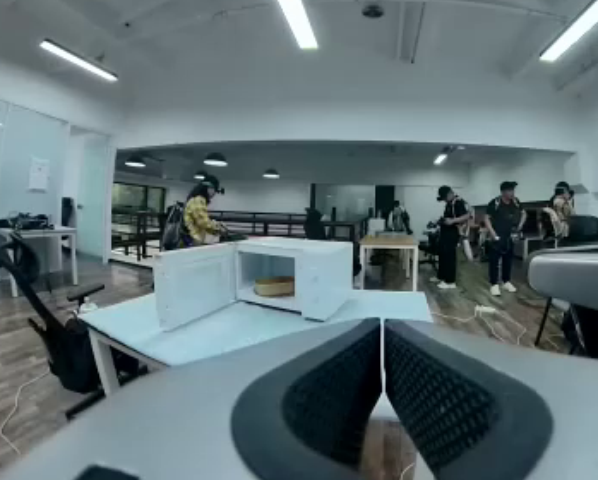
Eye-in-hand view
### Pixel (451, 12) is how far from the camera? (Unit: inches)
71.8 inches.

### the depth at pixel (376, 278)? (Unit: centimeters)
398.1 centimeters.

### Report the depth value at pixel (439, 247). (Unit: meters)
3.500 meters.

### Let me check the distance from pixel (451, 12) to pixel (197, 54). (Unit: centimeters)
392.7 centimeters.

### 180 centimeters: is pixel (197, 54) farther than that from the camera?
Yes.

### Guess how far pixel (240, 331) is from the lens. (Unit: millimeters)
892 millimeters.

